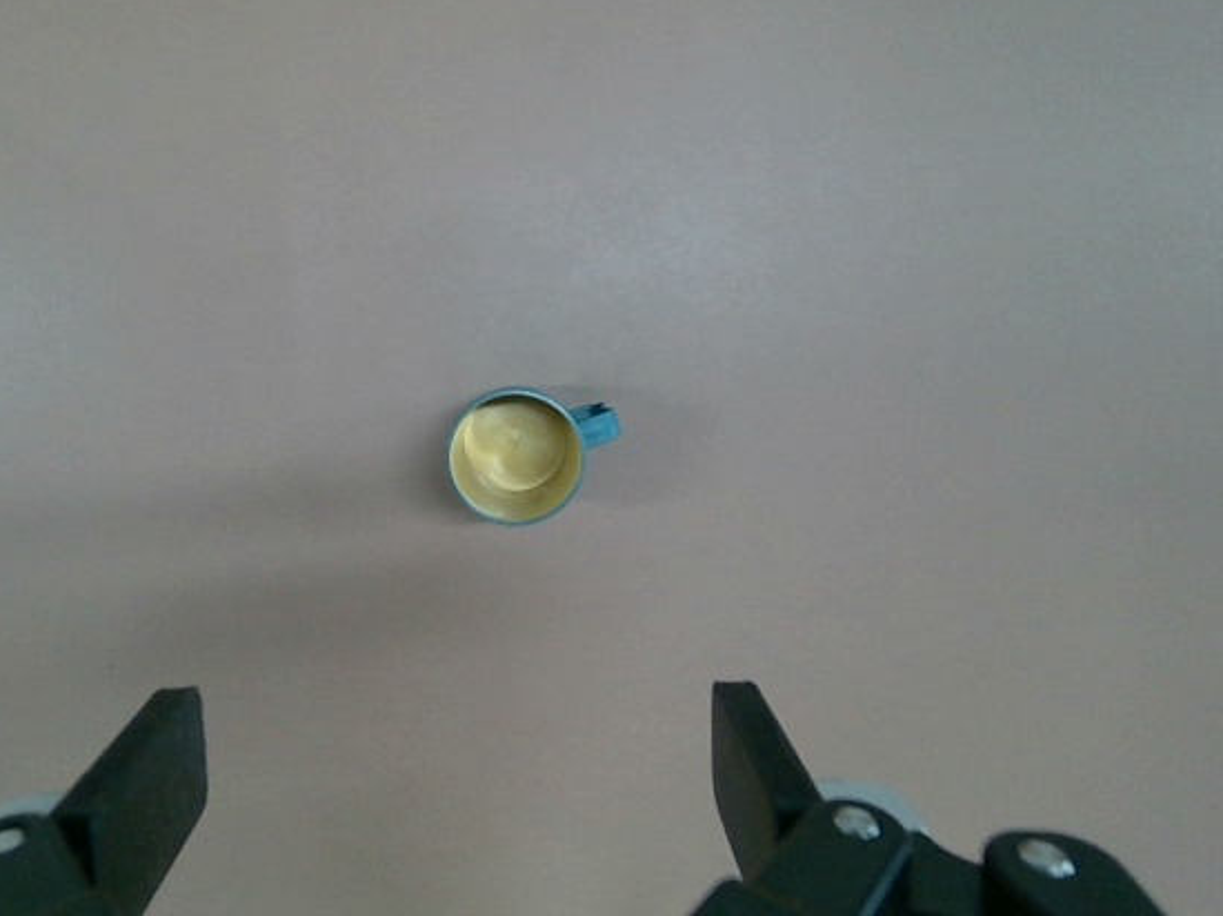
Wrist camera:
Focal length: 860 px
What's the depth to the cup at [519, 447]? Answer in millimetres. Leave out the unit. 595
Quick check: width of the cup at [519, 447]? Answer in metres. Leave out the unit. 0.090
